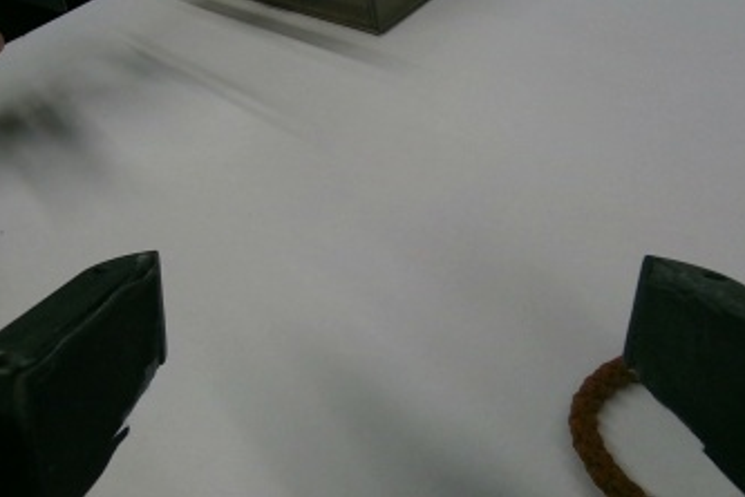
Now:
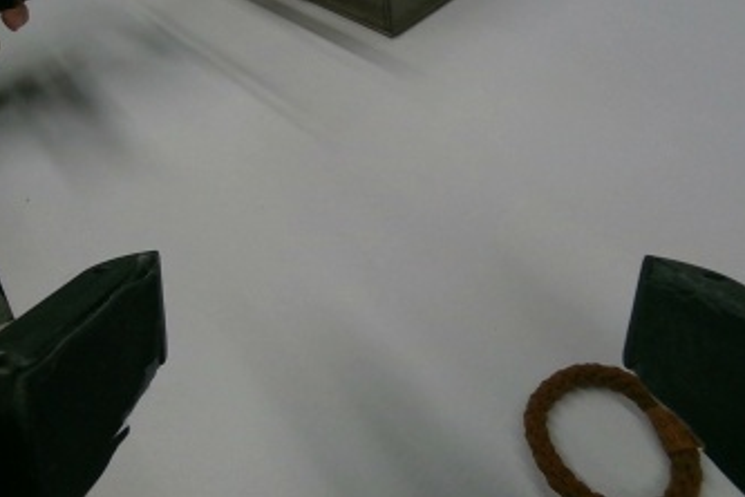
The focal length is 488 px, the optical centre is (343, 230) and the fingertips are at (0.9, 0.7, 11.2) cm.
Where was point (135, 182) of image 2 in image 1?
[116, 203]
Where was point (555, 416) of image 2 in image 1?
[606, 419]
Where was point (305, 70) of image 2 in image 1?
[290, 76]
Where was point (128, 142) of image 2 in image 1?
[109, 163]
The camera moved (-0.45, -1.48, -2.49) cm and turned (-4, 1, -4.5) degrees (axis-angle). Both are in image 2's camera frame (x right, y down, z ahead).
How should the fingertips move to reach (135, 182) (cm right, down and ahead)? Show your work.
Match in image 1: (116, 203)
Lens distortion: small
With the camera's turn undone = (116, 203) rotated by (4, -1, 4.5) degrees = (108, 150)
Disparity in y = 150 − 182 = -32 px
Pixels from centre = 150 − 230 = -80 px
Depth = (focal length × move down − pixels from centre × move ahead) / disparity = (488 × (-1.48) − (-80) × (-2.49)) / (-32) = (-722.24 − 199.2) / (-32) = -921.44 / (-32) = 28.8 cm
Right of the camera = (x − centre x) × depth / focal length = (135 − 343) × 28.8 / 488 = -12.3 cm
Down from the camera = (y − centre y) × depth / focal length = (182 − 230) × 28.8 / 488 = -2.8 cm
From the fingertips = (right, down, depth) − fingertips = (-12.3, -2.8, 28.8) − (0.9, 0.7, 11.2) = (-13.2, -3.5, 17.6) cm
Would the fingertips close on that exact spot? no
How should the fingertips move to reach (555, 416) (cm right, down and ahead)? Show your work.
Match in image 1: (606, 419)
Lens distortion: small
With the camera's turn undone = (606, 419) rotated by (4, -1, 4.5) degrees = (575, 398)
Disparity in x = 575 − 555 = 20 px
Pixels from centre = 575 − 343 = 232 px
Depth = (focal length × move right − pixels from centre × move ahead) / disparity = (488 × (-0.45) − 232 × (-2.49)) / 20 = (-219.6 − (-577.68)) / 20 = 358.08 / 20 = 17.9 cm
Right of the camera = (x − centre x) × depth / focal length = (555 − 343) × 17.9 / 488 = 7.8 cm
Down from the camera = (y − centre y) × depth / focal length = (416 − 230) × 17.9 / 488 = 6.8 cm
From the fingertips = (right, down, depth) − fingertips = (7.8, 6.8, 17.9) − (0.9, 0.7, 11.2) = (6.9, 6.1, 6.7) cm
Would the fingertips close on that exact spot? no
